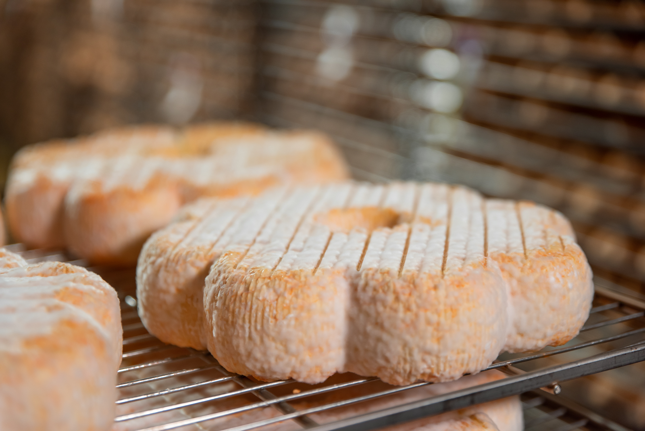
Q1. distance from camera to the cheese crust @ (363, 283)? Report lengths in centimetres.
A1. 37.4 centimetres

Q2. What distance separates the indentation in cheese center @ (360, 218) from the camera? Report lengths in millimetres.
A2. 464 millimetres

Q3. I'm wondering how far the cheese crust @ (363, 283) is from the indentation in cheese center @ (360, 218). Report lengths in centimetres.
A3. 9.3 centimetres

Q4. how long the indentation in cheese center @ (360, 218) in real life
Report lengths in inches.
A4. 1.8 inches

